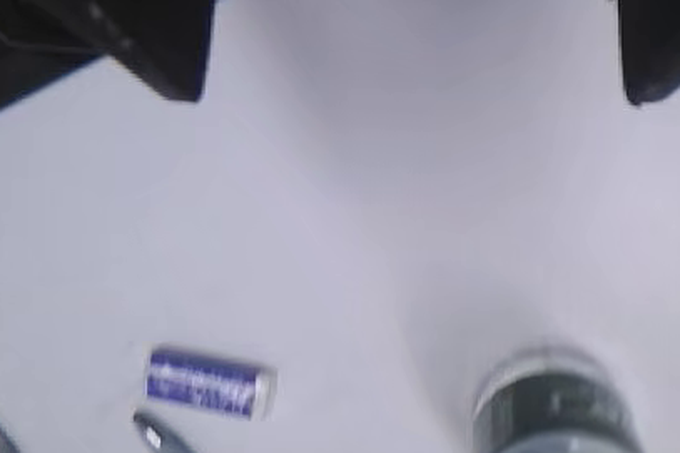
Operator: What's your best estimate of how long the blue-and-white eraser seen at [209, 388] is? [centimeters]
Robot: 5.0cm.
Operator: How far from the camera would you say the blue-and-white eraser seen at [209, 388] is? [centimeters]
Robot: 32.4cm.
